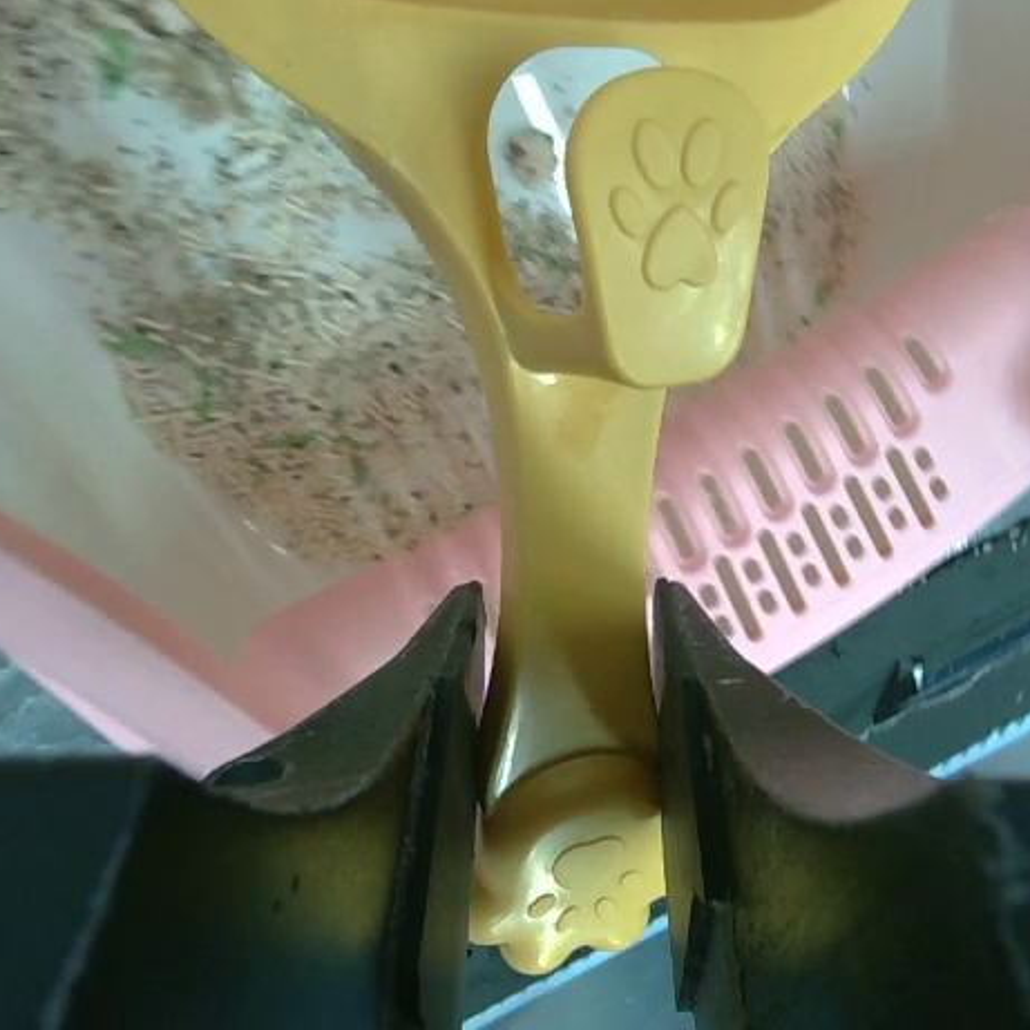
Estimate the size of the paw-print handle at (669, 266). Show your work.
Real span: about 3.0 cm
Edge pixels: (669, 68), (669, 385)
Apparent span = 385 - 68 = 317 px
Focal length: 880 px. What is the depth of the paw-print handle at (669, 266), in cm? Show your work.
Depth = focal length * real span / apparent span = 880 * 3.0 / 317 = 8.3 cm
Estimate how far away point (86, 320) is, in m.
0.227
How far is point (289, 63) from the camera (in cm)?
8.2
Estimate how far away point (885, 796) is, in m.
0.070
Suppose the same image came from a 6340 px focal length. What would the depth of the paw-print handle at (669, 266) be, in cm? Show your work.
Depth = focal length * real span / apparent span = 6340 * 3.0 / 317 = 60.0 cm
